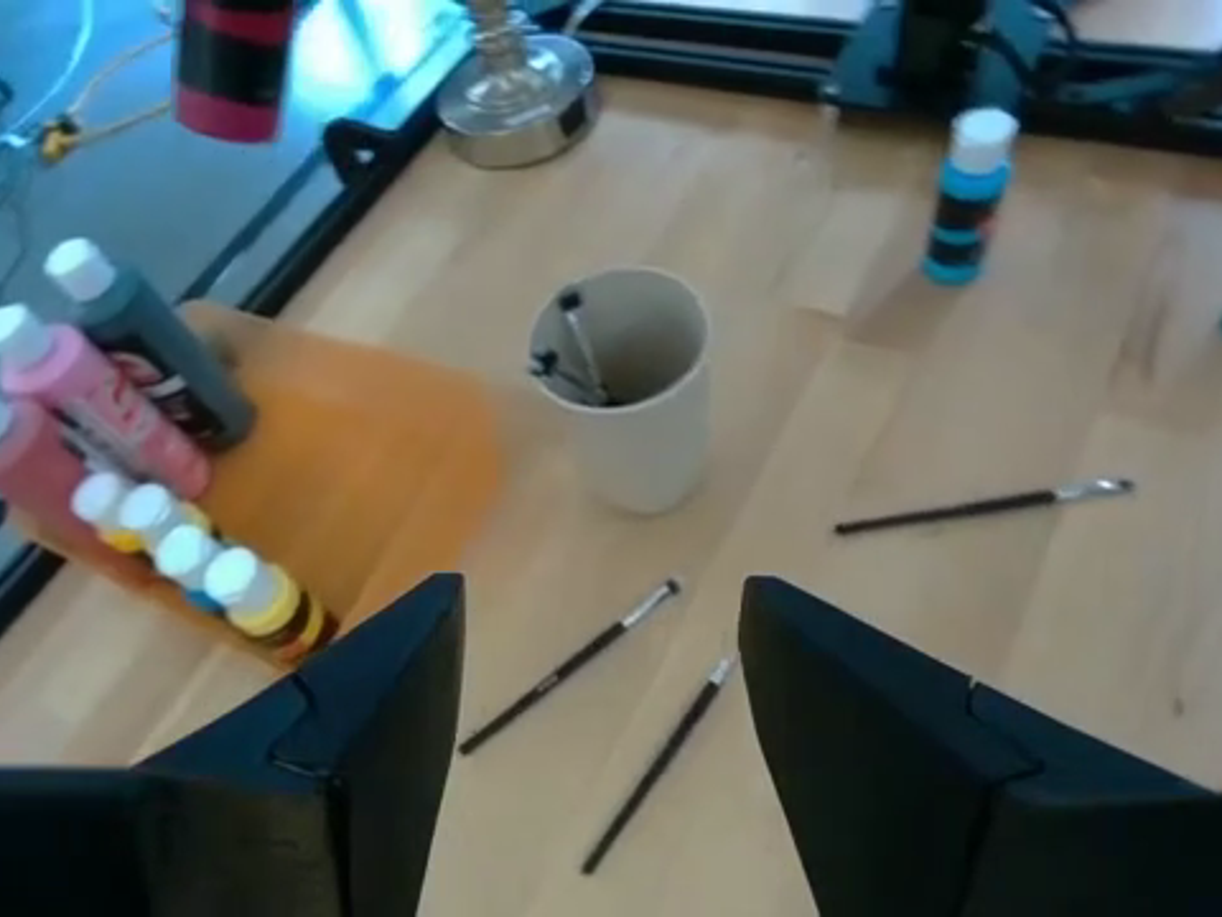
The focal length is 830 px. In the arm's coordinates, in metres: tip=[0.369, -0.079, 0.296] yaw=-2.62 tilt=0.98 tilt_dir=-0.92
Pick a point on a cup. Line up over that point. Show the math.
Cup: pixel (637, 434)
Where the gripper would land: (685, 913)
Offset right in the image ≈ 0.002 m
Offset up in the image ≈ 0.181 m
Image right, in the arm's axes = (cos(yaw), sin(yaw)) = (cos(-2.62), sin(-2.62)) = (-0.867, -0.498)
Image up, in the arm's axes = (-sin(yaw), cos(yaw)) = (0.498, -0.867)
Move = offset right * image right + offset up * image up = 0.002 * (-0.867, -0.498) + 0.181 * (0.498, -0.867) = (0.088, -0.158) m
Goal = tip + move = (0.369, -0.079) + (0.088, -0.158) = (0.457, -0.237) m
Length of the move = sqrt(0.088^2 + (-0.158)^2) = 0.181 m
Already lined up (within 0.02 m)? 0.181 >= 0.02, so no
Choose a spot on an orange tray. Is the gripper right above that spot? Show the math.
Orange tray: pixel (355, 487)
Where the gripper would land: (685, 913)
Offset right in the image ≈ -0.178 m
Offset up in the image ≈ 0.244 m
Image right, in the arm's axes = (cos(yaw), sin(yaw)) = (cos(-2.62), sin(-2.62)) = (-0.867, -0.498)
Image up, in the arm's axes = (-sin(yaw), cos(yaw)) = (0.498, -0.867)
Move = offset right * image right + offset up * image up = -0.178 * (-0.867, -0.498) + 0.244 * (0.498, -0.867) = (0.276, -0.123) m
Goal = tip + move = (0.369, -0.079) + (0.276, -0.123) = (0.645, -0.202) m
Length of the move = sqrt(0.276^2 + (-0.123)^2) = 0.302 m
Lined up (within 0.02 m)? 0.302 >= 0.02, so no
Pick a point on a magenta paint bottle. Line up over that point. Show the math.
Magenta paint bottle: pixel (62, 373)
Where the gripper would land: (685, 913)
Offset right in the image ≈ -0.297 m
Offset up in the image ≈ 0.248 m
Image right, in the arm's axes = (cos(yaw), sin(yaw)) = (cos(-2.62), sin(-2.62)) = (-0.867, -0.498)
Image up, in the arm's axes = (-sin(yaw), cos(yaw)) = (0.498, -0.867)
Move = offset right * image right + offset up * image up = -0.297 * (-0.867, -0.498) + 0.248 * (0.498, -0.867) = (0.381, -0.067) m
Goal = tip + move = (0.369, -0.079) + (0.381, -0.067) = (0.750, -0.146) m
Length of the move = sqrt(0.381^2 + (-0.067)^2) = 0.387 m
Already lined up (within 0.02 m)? 0.387 >= 0.02, so no
